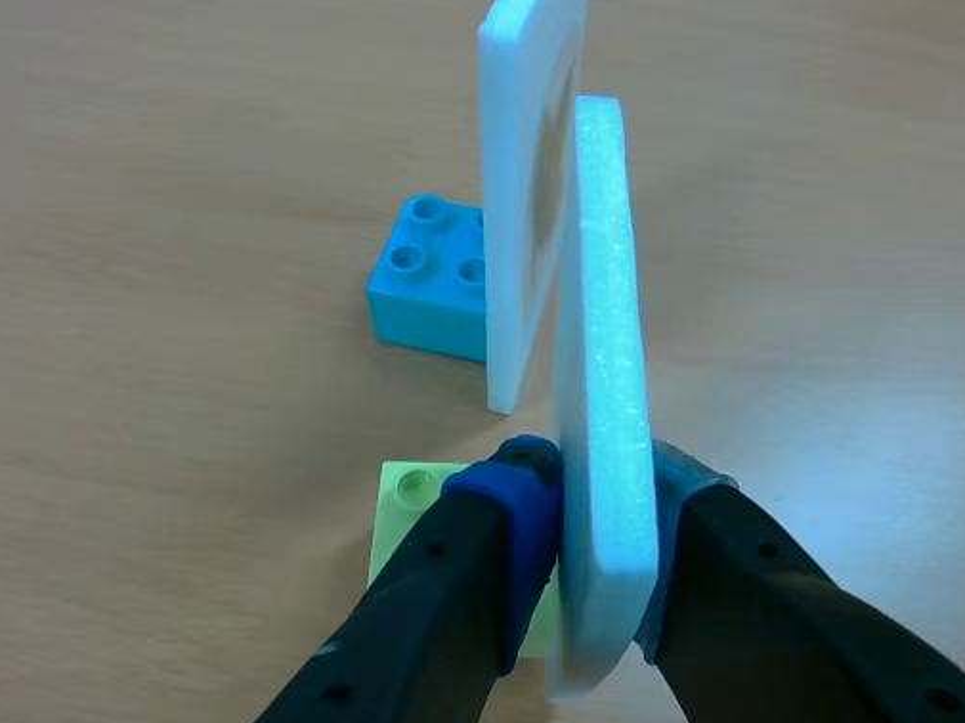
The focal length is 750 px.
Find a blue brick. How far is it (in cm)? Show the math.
Pixel: (428, 282)
Edge pixels: (427, 196), (427, 350)
Apparent span = 350 - 196 = 154 px
True span: about 3.6 cm
Depth = focal length * true span / apparent span = 750 * 3.6 / 154 = 17.5 cm
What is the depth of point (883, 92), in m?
0.240
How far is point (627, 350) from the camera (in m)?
0.108
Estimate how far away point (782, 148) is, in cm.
22.3
